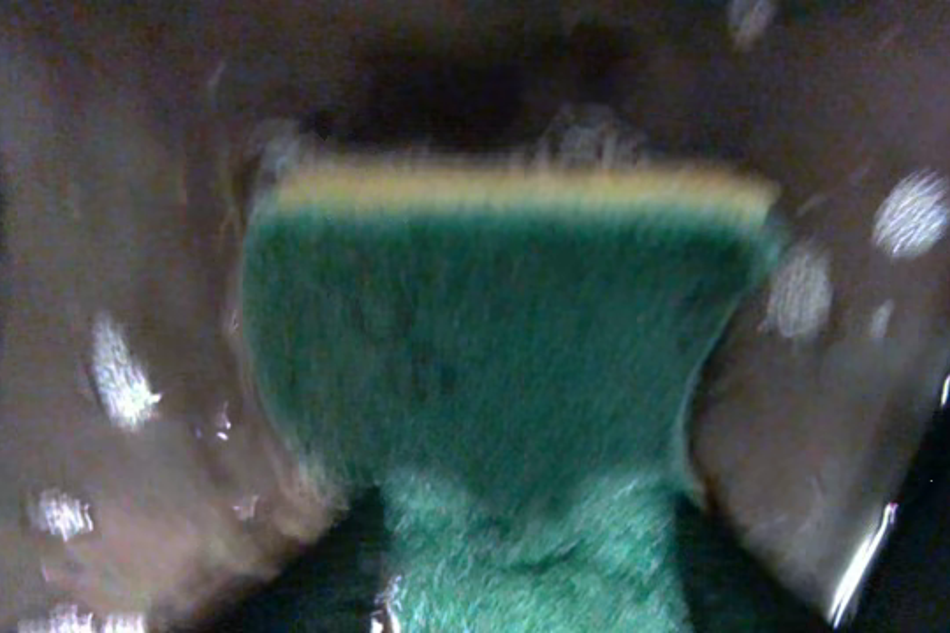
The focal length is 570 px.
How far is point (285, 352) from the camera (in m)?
0.090
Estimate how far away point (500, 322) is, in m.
0.089
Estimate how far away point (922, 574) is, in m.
0.109
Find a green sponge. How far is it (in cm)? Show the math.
Pixel: (491, 305)
Edge pixels: (262, 395), (686, 402)
Span in the image = sqrt((686 - 262)^2 + (402 - 395)^2) = 424 px
True span ≈ 7.1 cm
Distance = focal length * true span / span in the image = 570 * 7.1 / 424 = 9.5 cm
